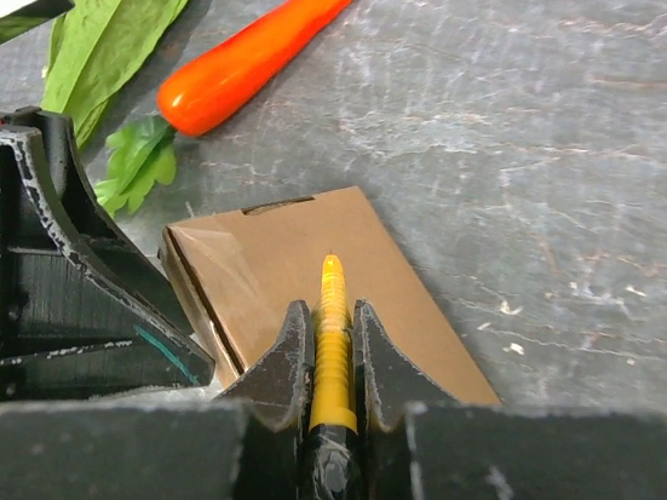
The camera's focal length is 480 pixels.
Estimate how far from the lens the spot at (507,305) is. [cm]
29.1
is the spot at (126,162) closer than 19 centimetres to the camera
no
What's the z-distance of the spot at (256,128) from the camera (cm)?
35.8
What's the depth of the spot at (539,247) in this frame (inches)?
11.5
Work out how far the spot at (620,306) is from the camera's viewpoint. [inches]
10.8
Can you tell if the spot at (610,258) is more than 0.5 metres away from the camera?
no
